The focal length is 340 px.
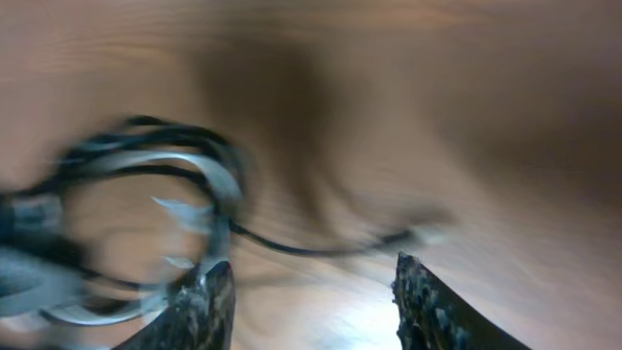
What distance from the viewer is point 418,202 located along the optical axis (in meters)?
0.20

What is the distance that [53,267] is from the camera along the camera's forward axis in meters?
0.13

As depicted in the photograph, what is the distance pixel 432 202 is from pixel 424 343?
13.4 centimetres

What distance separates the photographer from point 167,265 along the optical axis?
303mm

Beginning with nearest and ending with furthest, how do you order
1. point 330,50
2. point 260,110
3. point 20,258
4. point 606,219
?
1. point 20,258
2. point 606,219
3. point 330,50
4. point 260,110

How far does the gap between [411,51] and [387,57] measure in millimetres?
16

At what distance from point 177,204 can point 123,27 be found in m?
0.24

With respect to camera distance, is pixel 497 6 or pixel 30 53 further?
pixel 30 53

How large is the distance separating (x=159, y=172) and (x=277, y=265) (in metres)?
0.16

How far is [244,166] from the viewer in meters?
0.27

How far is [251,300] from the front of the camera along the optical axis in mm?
252

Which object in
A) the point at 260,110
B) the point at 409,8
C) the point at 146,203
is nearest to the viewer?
the point at 409,8

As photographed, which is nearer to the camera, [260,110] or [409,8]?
[409,8]

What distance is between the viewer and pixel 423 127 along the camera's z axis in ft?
0.68

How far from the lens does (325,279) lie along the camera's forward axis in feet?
0.74

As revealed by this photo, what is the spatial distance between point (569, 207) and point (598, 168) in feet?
0.07

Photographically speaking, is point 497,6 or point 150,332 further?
point 497,6

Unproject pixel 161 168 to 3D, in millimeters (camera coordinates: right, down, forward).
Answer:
(-144, -6, 325)

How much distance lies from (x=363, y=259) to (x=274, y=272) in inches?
2.73

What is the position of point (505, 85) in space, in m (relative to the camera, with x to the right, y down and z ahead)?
(0.107, -0.049, 0.187)

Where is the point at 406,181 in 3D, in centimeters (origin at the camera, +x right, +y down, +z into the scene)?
(5.8, 0.4, 20.7)

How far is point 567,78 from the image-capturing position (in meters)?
0.17

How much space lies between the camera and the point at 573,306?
16.0 centimetres
